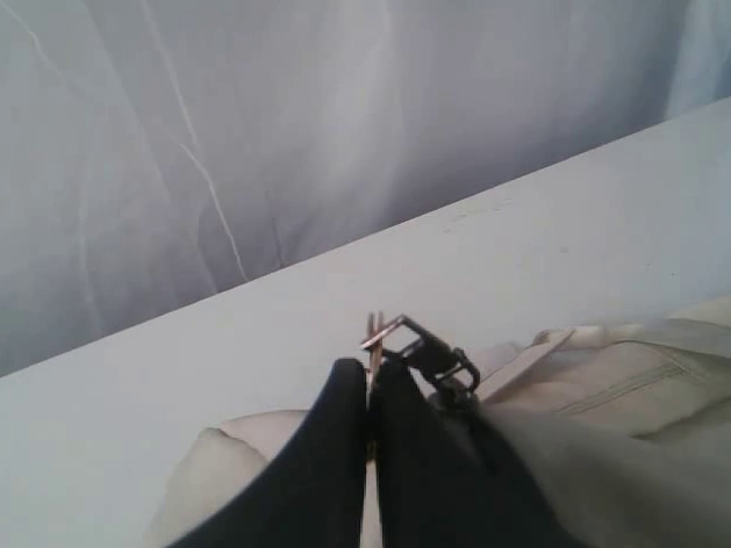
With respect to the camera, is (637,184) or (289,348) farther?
(637,184)

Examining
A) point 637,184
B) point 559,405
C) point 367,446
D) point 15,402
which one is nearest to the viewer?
point 367,446

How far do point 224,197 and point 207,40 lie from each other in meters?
0.158

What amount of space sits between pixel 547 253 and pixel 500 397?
224 mm

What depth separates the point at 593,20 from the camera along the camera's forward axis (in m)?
0.666

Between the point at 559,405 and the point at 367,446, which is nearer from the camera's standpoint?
the point at 367,446

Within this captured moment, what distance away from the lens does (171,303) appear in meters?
0.634

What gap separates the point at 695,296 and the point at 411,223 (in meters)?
0.288

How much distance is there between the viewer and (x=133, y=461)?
449 millimetres

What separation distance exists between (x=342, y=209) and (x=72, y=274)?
28.8cm

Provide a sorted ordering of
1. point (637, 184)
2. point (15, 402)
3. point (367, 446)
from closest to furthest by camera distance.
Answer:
point (367, 446) → point (15, 402) → point (637, 184)

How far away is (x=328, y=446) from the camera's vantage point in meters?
0.084

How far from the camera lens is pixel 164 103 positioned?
1.671 feet

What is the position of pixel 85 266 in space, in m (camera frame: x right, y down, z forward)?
(-0.276, -0.008, 0.566)

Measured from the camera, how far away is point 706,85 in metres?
0.818

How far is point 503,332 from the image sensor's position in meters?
0.504

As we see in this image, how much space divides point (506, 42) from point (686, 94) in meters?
0.357

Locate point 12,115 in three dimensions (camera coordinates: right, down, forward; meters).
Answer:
(-0.287, -0.129, 0.462)

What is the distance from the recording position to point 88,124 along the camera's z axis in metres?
0.492

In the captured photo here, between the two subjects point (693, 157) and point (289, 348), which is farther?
point (693, 157)

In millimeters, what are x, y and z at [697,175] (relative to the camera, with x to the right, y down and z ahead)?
(382, -113, 662)

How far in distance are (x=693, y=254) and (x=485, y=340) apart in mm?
232

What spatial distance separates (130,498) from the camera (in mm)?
424
